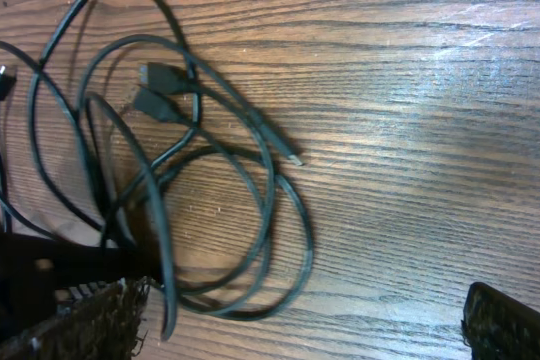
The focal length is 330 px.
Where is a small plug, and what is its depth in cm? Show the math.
Location: (165, 79)
Edges: (163, 93), (167, 65)
Size in the image = √((167 - 163)² + (93 - 65)²) = 28 px
True size ≈ 1.7 cm
Distance from the camera = focal length × true size / size in the image = 330 × 1.7 / 28 = 20.0 cm
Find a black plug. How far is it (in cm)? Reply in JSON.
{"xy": [152, 103], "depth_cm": 20.1}
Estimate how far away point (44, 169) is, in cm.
26.0
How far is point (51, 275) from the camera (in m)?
0.162
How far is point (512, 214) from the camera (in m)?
0.136
